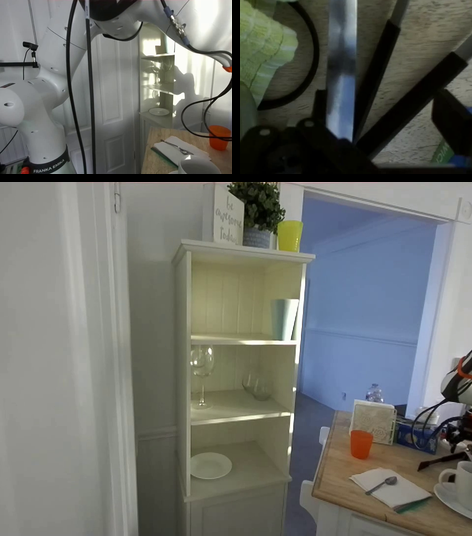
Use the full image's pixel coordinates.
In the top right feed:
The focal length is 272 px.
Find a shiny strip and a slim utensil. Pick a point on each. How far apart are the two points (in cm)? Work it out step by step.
Shiny strip: pixel (342, 30), depth ≈ 14.9 cm
Slim utensil: pixel (390, 34), depth ≈ 17.6 cm
Difference in the image plane ≈ 3.2 cm
Depth difference = 17.6 - 14.9 = 2.7 cm
Distance = √(difference in the image plane² + depth difference²) = √(3.2² + 2.7²) = 4.2 cm
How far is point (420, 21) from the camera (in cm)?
18.2
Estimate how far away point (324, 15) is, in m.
0.174
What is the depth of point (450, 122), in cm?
14.3
